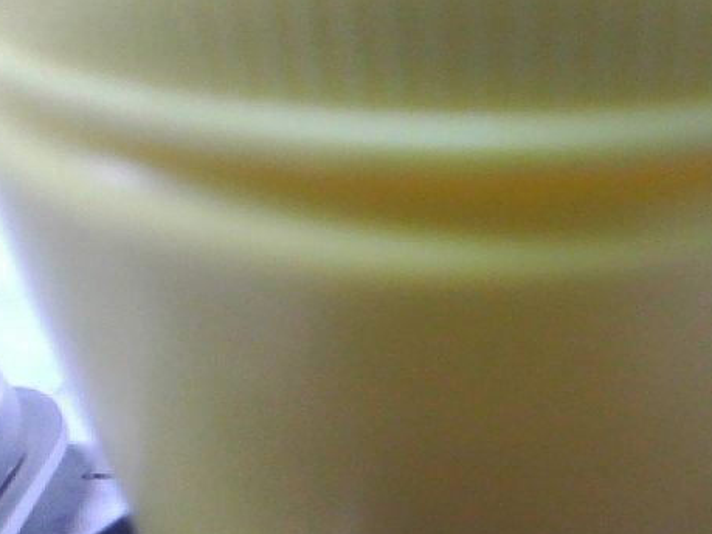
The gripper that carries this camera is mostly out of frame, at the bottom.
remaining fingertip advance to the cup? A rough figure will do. approximately 12 centimeters
